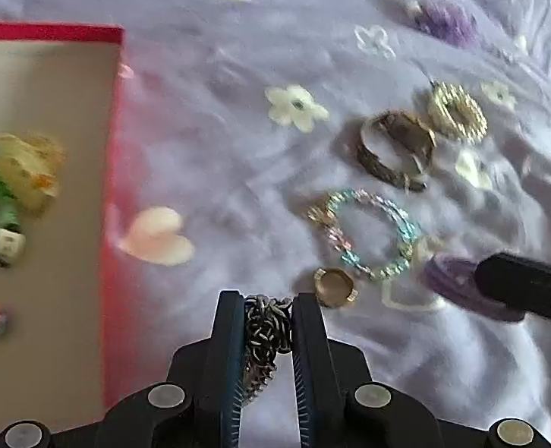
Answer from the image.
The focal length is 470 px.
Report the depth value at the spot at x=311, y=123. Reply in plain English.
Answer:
Looking through the camera, the spot at x=311, y=123 is about 31.8 centimetres away.
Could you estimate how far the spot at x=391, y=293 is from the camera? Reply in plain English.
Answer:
The spot at x=391, y=293 lies at roughly 25.1 centimetres from the camera.
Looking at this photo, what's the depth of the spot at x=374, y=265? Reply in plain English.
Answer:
Relative to the camera, the spot at x=374, y=265 sits at a depth of 26.2 centimetres.
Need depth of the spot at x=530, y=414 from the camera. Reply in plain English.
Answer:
The spot at x=530, y=414 sits 21.0 centimetres from the camera.
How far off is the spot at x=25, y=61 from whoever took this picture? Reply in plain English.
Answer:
Along the camera's viewing axis, the spot at x=25, y=61 is 28.9 centimetres out.
